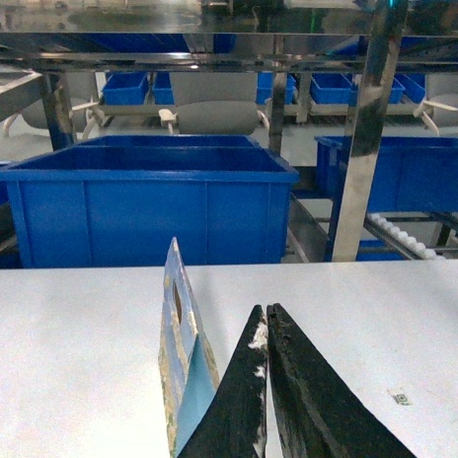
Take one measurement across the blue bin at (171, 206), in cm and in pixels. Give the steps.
True span ≈ 42.8 cm
Endpoints: (11, 206), (288, 206)
Span in the image = 288 - 11 = 277 px
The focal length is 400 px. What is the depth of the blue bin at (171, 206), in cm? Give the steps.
Depth = focal length · true span / span in the image = 400 · 42.8 / 277 = 61.8 cm
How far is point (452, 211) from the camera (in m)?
1.028
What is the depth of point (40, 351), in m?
0.435
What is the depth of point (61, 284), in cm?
54.6
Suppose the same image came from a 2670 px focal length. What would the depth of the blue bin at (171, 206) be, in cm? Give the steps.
Depth = focal length · true span / span in the image = 2670 · 42.8 / 277 = 412.5 cm
